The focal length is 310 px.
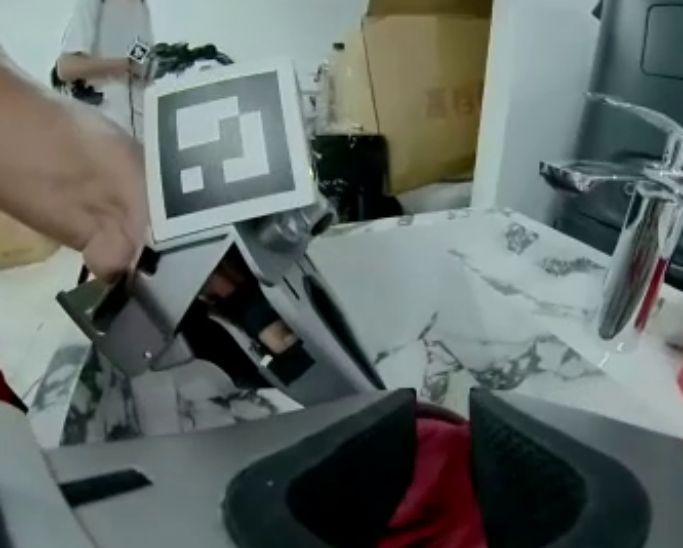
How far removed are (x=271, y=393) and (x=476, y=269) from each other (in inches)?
10.41

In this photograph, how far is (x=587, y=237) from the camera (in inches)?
17.37

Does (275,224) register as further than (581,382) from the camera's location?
No

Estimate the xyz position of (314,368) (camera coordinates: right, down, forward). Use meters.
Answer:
(-0.013, 0.043, 0.146)

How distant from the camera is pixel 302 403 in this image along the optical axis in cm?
15.4

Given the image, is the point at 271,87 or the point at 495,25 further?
the point at 495,25

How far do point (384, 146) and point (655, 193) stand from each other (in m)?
0.687

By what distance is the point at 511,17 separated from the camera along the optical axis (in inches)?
18.19

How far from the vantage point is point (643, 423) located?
0.139 meters

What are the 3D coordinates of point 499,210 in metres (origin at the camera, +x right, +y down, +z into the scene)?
(0.200, -0.081, 0.355)

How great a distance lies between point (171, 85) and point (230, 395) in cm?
32.0

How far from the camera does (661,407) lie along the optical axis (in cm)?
12.9

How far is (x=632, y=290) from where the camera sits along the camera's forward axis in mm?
159

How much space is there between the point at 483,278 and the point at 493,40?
2.064 feet

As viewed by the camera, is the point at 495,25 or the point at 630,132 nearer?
the point at 630,132

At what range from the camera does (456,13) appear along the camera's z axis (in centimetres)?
62.7

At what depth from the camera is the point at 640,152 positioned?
0.307 m

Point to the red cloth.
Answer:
[423,538]
